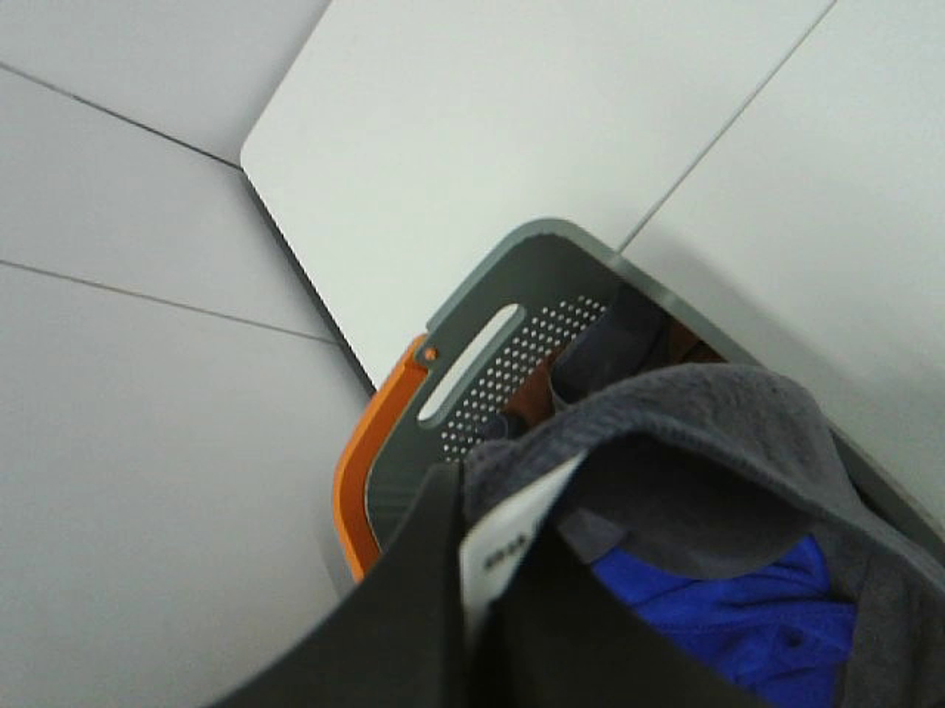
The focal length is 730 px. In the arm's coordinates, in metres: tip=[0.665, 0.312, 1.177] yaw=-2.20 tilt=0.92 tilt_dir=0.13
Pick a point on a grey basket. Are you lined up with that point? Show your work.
Grey basket: pixel (510, 279)
Spot straight below the gripper: (942, 516)
Error right in the image ≈ -0.189 m
Error up in the image ≈ 0.143 m
Image right, in the arm's axes = (cos(yaw), sin(yaw)) = (cos(-2.20), sin(-2.20)) = (-0.589, -0.808)
Image up, in the arm's axes = (-sin(yaw), cos(yaw)) = (0.808, -0.589)
Move = error right × image right + error up × image up = -0.189 × (-0.589, -0.808) + 0.143 × (0.808, -0.589) = (0.227, 0.068) m
New position = tip + move = (0.665, 0.312) + (0.227, 0.068) = (0.892, 0.380) m
Length of the move = √(0.227² + 0.068²) = 0.237 m
Lined up (within 0.02 m)? 0.237 ≥ 0.02, so no
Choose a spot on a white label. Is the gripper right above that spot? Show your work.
White label: pixel (519, 534)
Spot straight below the gripper: (942, 516)
Error right in the image ≈ 0.024 m (measured parallel to the ground, though from here the point appears left of the landing spot)
Error up in the image ≈ -0.002 m
Image right, in the arm's axes = (cos(yaw), sin(yaw)) = (cos(-2.20), sin(-2.20)) = (-0.589, -0.808)
Image up, in the arm's axes = (-sin(yaw), cos(yaw)) = (0.808, -0.589)
Move = error right × image right + error up × image up = 0.024 × (-0.589, -0.808) + (-0.002) × (0.808, -0.589) = (-0.016, -0.018) m
New position = tip + move = (0.665, 0.312) + (-0.016, -0.018) = (0.649, 0.294) m
Length of the move = √((-0.016)² + (-0.018)²) = 0.024 m
Lined up (within 0.02 m)? 0.024 ≥ 0.02, so no
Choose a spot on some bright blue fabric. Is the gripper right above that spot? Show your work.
Bright blue fabric: pixel (737, 618)
Spot straight below the gripper: (942, 516)
Error right in the image ≈ -0.098 m
Error up in the image ≈ -0.059 m
Image right, in the arm's axes = (cos(yaw), sin(yaw)) = (cos(-2.20), sin(-2.20)) = (-0.589, -0.808)
Image up, in the arm's axes = (-sin(yaw), cos(yaw)) = (0.808, -0.589)
Move = error right × image right + error up × image up = -0.098 × (-0.589, -0.808) + (-0.059) × (0.808, -0.589) = (0.010, 0.114) m
New position = tip + move = (0.665, 0.312) + (0.010, 0.114) = (0.675, 0.426) m
Length of the move = √(0.010² + 0.114²) = 0.114 m
Lined up (within 0.02 m)? 0.114 ≥ 0.02, so no
